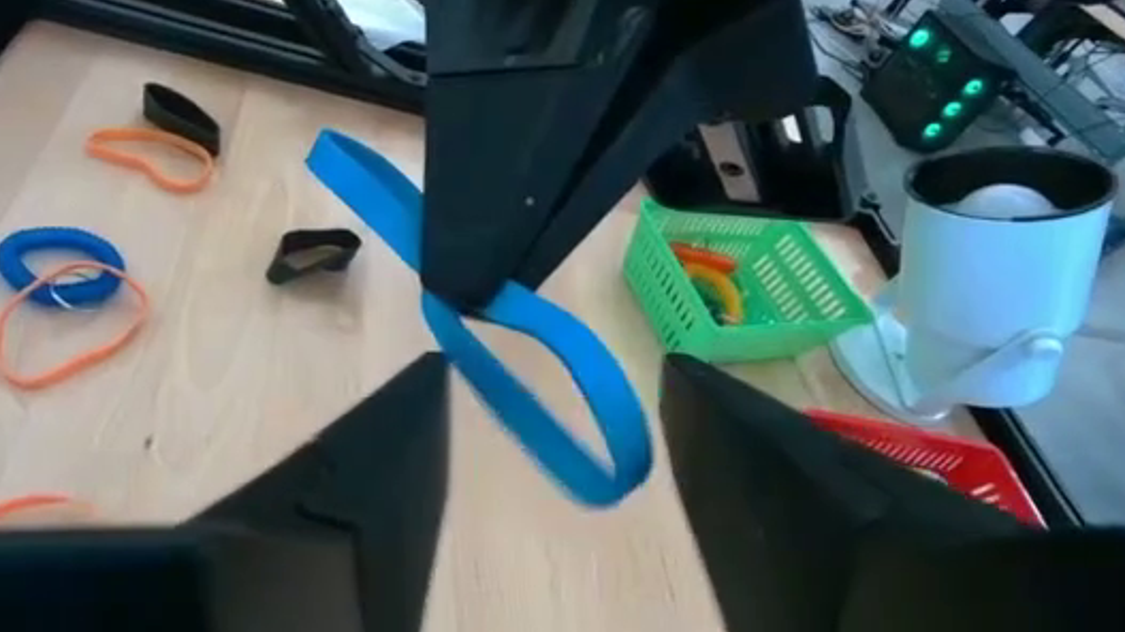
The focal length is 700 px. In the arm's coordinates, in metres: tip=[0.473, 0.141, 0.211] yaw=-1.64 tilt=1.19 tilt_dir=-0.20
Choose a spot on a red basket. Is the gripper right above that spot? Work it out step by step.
Red basket: pixel (965, 462)
Where the gripper would land: below the picture
Gap right in the picture ≈ 0.357 m
Gap up in the picture ≈ 0.160 m
Picture right, in the arm's axes = (cos(yaw), sin(yaw)) = (cos(-1.64), sin(-1.64)) = (-0.069, -0.998)
Picture up, in the arm's axes = (-sin(yaw), cos(yaw)) = (0.998, -0.069)
Move = gap right · picture right + gap up · picture up = 0.357 · (-0.069, -0.998) + 0.160 · (0.998, -0.069) = (0.135, -0.367) m
Target = tip + move = (0.473, 0.141) + (0.135, -0.367) = (0.608, -0.226) m
Length of the move = √(0.135² + (-0.367)²) = 0.391 m
Lined up (within 0.02 m)? 0.391 ≥ 0.02, so no
